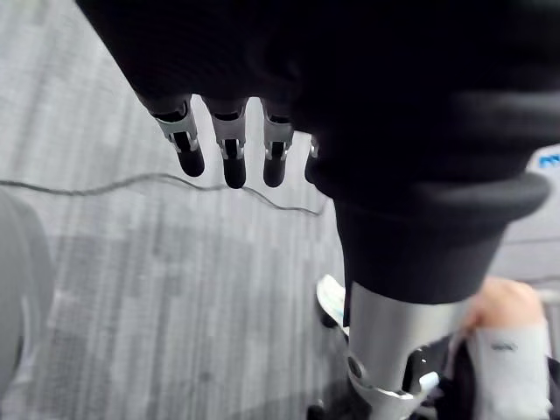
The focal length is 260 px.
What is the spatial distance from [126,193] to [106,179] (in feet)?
0.15

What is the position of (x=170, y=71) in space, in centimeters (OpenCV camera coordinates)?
(-3.3, -4.1, 7.5)

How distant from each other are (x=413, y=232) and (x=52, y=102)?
69.8 centimetres

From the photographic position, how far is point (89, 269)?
53.5 centimetres

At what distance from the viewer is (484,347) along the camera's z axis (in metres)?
0.60

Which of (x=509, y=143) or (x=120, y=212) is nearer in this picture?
(x=509, y=143)

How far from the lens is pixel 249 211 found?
2.721ft

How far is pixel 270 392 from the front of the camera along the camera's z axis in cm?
81.3

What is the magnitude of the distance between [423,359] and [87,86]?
739 millimetres

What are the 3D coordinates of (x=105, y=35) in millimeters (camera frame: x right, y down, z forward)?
(-41, -42, 60)

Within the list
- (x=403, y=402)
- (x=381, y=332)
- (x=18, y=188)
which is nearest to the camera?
(x=381, y=332)

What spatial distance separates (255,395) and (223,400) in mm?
110

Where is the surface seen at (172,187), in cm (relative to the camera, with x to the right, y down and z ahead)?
(-28.9, -7.8, 66.9)

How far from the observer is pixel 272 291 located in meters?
0.86

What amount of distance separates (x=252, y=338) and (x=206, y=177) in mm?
489

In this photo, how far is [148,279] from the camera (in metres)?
0.61

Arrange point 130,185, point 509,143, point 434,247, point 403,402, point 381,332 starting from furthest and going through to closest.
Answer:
point 130,185 → point 403,402 → point 381,332 → point 434,247 → point 509,143

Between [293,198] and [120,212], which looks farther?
[293,198]

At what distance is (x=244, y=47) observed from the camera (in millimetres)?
57

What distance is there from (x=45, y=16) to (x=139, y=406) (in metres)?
0.82

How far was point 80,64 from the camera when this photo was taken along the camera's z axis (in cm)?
55.4

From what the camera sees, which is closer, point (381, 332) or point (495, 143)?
point (495, 143)

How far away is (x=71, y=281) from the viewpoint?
512 millimetres
